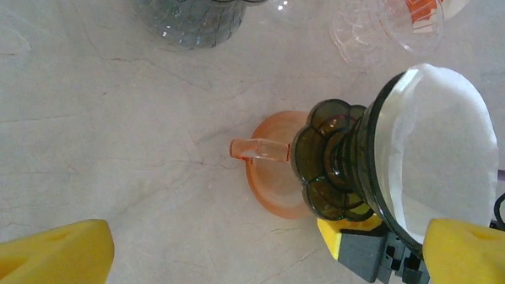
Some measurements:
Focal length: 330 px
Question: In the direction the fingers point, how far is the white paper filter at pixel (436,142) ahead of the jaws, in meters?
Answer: 0.089 m

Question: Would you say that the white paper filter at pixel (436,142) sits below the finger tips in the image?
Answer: no

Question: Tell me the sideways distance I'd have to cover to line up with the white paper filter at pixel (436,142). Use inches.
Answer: 3.7 in to the right

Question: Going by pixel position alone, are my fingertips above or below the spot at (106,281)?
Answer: above

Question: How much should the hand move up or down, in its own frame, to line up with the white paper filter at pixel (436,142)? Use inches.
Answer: 0.9 in down

